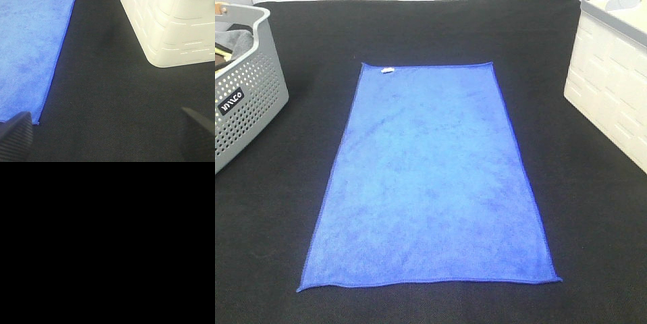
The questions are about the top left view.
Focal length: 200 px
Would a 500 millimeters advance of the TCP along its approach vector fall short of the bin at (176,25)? no
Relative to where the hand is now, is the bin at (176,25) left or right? right
